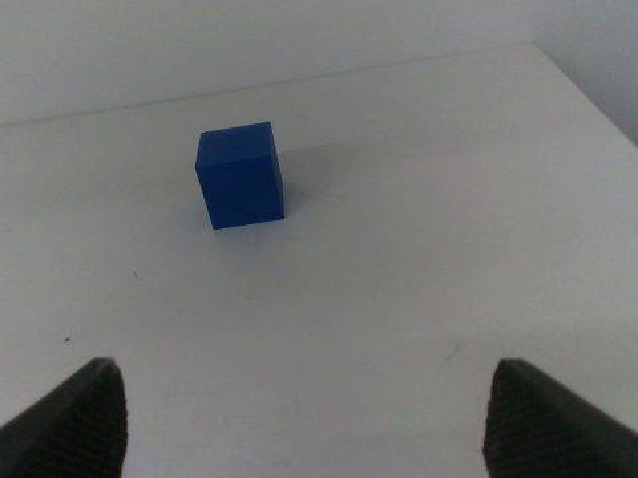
What left-right shift would put the TCP in line with the blue cube at pixel [237, 166] in cm? Format: JSON Positive means left. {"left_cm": 3.4}
Distance from the jaw tips to the blue cube at pixel [237, 166] along the approach axis in cm? Format: JSON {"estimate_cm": 28.4}
